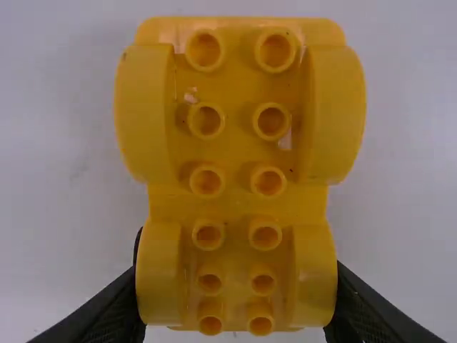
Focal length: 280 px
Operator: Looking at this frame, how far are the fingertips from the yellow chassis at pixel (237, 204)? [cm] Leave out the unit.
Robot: 3.0
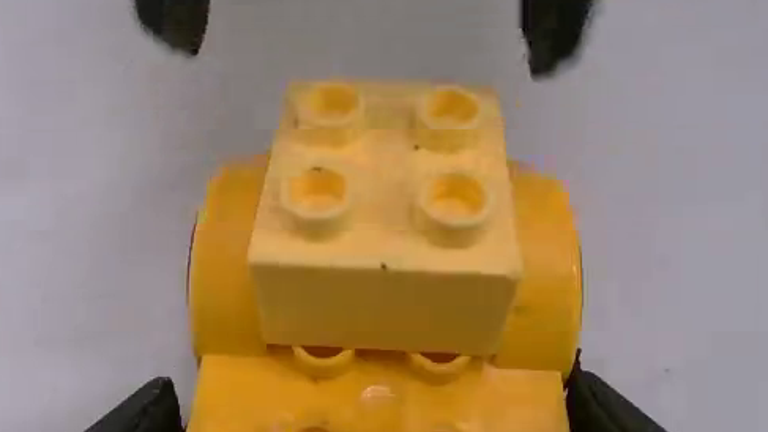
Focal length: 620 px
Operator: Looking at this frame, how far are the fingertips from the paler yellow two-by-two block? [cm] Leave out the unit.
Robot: 3.6
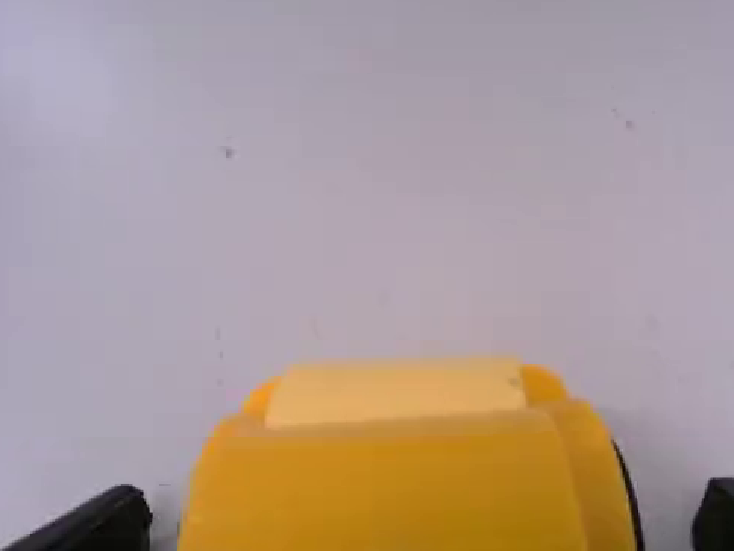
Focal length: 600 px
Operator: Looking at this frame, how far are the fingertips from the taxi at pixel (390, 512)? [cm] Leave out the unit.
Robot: 3.6
